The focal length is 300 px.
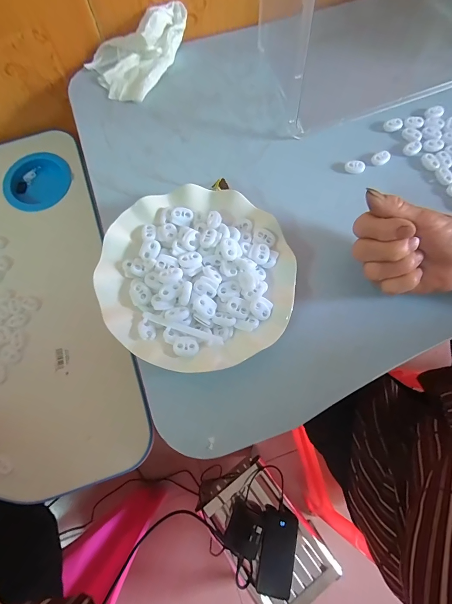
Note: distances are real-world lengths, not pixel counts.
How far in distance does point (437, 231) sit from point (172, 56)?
376 mm

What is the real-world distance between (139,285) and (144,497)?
27.11 inches

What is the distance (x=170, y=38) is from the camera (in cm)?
37.2

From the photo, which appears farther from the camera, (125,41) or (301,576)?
(301,576)

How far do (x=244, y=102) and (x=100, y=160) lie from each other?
0.19 m

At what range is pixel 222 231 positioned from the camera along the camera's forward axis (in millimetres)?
282

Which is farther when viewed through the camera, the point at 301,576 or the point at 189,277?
the point at 301,576

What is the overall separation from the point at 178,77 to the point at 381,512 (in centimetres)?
59.1

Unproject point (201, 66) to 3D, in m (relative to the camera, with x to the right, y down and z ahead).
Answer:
(-0.032, -0.297, 0.380)

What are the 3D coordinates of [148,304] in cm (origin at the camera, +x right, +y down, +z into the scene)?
(-7.2, 0.2, 26.9)

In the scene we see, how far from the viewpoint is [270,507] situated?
0.69 meters

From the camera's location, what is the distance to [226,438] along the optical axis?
255 millimetres

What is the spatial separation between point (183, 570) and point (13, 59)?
116.3 centimetres

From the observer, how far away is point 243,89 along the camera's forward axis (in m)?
0.38

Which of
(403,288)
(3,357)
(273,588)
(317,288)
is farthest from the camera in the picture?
(273,588)

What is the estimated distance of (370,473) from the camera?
14.92 inches

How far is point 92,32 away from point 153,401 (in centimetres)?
43.7

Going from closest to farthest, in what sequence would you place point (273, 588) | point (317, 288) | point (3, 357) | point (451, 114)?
point (317, 288)
point (3, 357)
point (451, 114)
point (273, 588)

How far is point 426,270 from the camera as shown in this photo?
0.27 meters

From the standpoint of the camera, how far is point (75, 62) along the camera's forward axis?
0.38m

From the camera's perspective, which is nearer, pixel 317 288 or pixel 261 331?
pixel 261 331

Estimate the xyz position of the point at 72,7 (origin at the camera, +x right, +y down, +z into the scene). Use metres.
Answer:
(-0.172, -0.328, 0.333)

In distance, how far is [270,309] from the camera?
26.9cm
